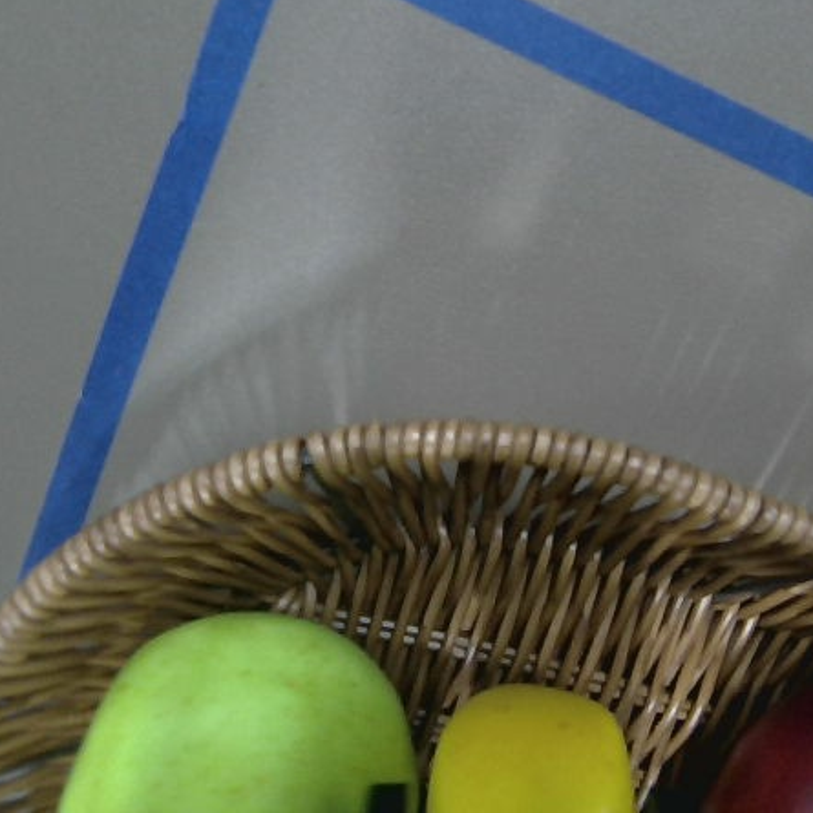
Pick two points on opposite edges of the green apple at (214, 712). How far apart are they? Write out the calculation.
Physical size ≈ 5.6 cm
Edge pixels: (97, 712), (402, 712)
Size in pixels = 402 - 97 = 305 px
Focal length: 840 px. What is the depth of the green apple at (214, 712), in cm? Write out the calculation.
Distance from the camera = focal length * physical size / size in pixels = 840 * 5.6 / 305 = 15.4 cm
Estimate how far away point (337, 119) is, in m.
0.170
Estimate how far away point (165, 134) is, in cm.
17.1
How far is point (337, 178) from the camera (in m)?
0.173
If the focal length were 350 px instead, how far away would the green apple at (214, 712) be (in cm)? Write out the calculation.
Distance from the camera = focal length * physical size / size in pixels = 350 * 5.6 / 305 = 6.4 cm
